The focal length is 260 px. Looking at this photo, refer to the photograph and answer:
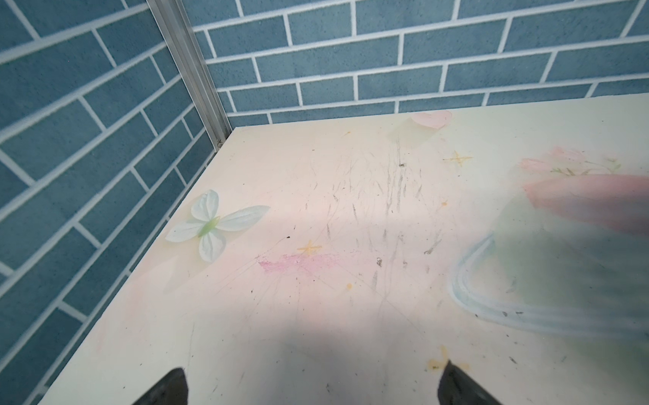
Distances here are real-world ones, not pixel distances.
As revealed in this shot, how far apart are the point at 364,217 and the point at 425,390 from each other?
143 mm

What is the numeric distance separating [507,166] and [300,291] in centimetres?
25.0

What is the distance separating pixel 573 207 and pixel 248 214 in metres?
0.309

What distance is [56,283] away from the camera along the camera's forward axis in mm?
237

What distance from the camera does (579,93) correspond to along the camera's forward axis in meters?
0.378

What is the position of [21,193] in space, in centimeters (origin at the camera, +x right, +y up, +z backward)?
(-27.0, 0.8, -21.7)

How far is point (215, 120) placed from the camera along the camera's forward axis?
45.4cm

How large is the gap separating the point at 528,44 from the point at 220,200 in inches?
16.80

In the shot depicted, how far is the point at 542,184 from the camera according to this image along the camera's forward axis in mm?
259

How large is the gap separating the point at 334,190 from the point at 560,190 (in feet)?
0.703

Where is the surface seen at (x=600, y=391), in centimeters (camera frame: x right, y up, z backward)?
(15.5, -9.9, -14.3)

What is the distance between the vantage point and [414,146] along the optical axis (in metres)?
0.334

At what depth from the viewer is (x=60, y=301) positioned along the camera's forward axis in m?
0.239

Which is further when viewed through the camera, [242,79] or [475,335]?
[242,79]

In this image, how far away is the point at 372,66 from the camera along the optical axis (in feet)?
1.267

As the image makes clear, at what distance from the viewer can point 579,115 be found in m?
0.336

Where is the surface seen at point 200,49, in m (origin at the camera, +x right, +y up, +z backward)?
(-0.189, 0.215, -0.398)

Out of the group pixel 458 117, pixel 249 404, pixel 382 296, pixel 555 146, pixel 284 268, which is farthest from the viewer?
pixel 458 117

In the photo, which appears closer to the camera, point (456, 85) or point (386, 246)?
point (386, 246)

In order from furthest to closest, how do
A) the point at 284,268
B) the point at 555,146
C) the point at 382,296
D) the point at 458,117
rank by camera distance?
the point at 458,117 → the point at 555,146 → the point at 284,268 → the point at 382,296

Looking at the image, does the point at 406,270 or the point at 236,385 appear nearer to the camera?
the point at 236,385

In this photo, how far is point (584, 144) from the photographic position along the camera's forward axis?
0.967ft

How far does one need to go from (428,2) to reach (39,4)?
398 mm
